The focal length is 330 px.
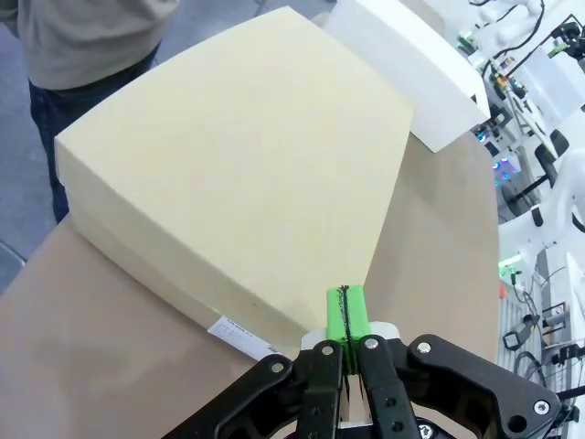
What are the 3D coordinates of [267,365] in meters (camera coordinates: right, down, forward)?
(-0.009, 0.047, 0.104)

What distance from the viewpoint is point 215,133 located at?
215mm

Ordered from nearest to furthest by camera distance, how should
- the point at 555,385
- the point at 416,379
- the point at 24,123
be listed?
1. the point at 416,379
2. the point at 555,385
3. the point at 24,123

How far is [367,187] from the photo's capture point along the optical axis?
0.272m

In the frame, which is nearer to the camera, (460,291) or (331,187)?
(331,187)

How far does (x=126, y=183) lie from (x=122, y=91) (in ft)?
0.244

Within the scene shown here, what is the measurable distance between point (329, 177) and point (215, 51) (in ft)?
0.482

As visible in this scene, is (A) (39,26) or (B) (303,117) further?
(A) (39,26)

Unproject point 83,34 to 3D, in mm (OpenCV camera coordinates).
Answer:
(-310, -282, 362)

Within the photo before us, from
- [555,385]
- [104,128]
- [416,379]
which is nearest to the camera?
[416,379]

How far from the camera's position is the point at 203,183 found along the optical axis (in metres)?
0.193

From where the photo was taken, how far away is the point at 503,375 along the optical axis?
7.9 cm

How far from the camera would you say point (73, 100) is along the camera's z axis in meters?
0.464

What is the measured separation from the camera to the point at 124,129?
18.0 cm

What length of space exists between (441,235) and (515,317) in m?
0.505

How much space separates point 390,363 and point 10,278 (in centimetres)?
83.8

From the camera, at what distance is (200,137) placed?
207mm

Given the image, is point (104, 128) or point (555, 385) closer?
point (104, 128)

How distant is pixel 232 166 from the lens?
0.688ft

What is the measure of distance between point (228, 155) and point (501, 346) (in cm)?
82.5

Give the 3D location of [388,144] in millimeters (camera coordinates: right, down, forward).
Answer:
(97, -82, 321)

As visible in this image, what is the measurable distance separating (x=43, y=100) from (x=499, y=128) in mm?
2969

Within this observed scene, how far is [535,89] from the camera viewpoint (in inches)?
99.03
